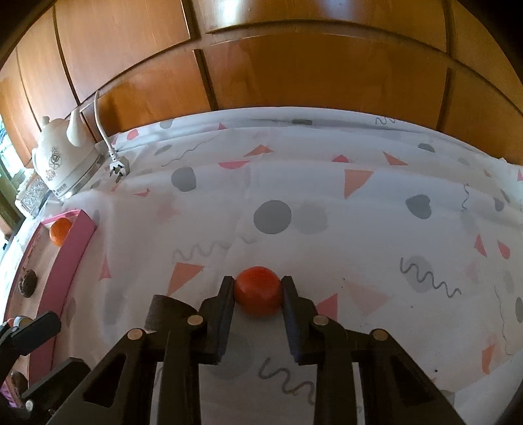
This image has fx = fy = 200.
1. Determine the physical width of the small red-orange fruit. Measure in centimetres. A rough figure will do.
3
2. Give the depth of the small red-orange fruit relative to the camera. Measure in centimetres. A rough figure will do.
11
